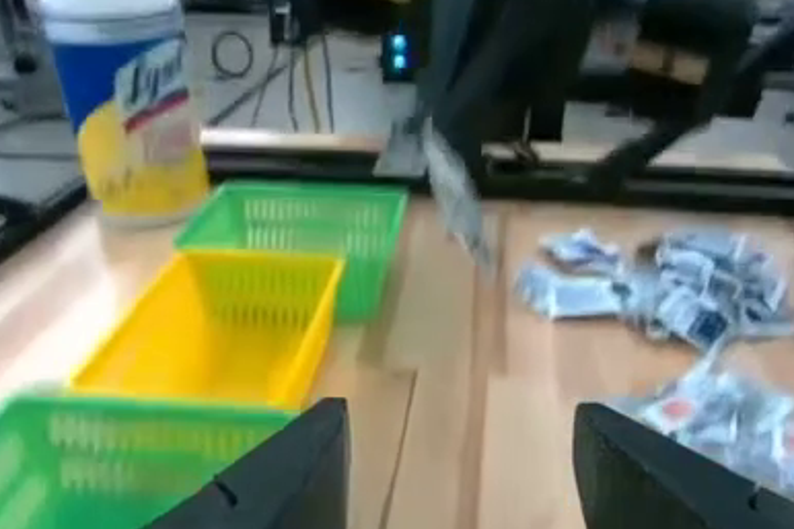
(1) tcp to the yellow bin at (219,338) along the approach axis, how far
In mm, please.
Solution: 324 millimeters
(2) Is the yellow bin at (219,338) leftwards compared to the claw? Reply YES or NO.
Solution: YES
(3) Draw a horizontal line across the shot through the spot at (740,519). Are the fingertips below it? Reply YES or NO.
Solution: NO
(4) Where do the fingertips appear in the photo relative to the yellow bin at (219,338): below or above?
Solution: below
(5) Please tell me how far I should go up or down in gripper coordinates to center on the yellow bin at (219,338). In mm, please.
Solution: 117 millimeters down
